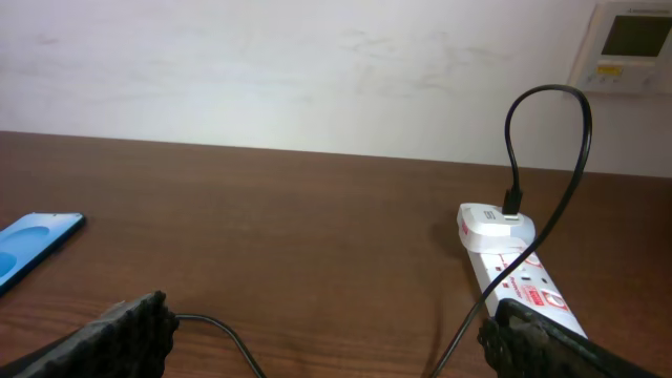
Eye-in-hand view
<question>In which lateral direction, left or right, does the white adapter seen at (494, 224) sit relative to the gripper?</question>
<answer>right</answer>
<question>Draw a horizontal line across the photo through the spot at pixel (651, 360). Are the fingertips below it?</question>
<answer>no</answer>
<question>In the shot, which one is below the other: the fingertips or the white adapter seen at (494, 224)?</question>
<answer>the fingertips</answer>
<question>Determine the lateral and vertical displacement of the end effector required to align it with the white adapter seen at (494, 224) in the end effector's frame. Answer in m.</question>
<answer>right: 0.161 m and down: 0.104 m</answer>
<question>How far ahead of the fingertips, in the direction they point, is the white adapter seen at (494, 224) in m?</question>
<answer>0.227 m</answer>
